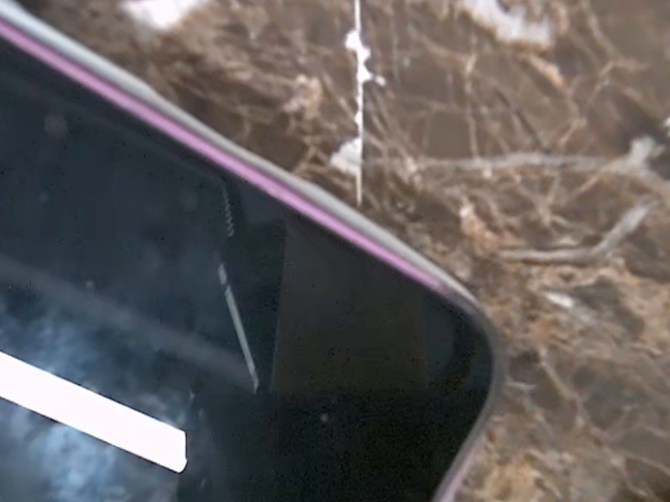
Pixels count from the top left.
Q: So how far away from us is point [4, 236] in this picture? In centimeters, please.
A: Depth: 10 centimeters.
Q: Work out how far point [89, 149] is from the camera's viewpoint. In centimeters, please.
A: Looks like 9 centimeters.
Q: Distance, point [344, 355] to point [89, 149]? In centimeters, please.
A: Roughly 4 centimeters.
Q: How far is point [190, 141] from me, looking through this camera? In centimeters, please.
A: Roughly 9 centimeters.
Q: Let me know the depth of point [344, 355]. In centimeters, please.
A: About 10 centimeters from the camera.
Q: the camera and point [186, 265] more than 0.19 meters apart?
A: No
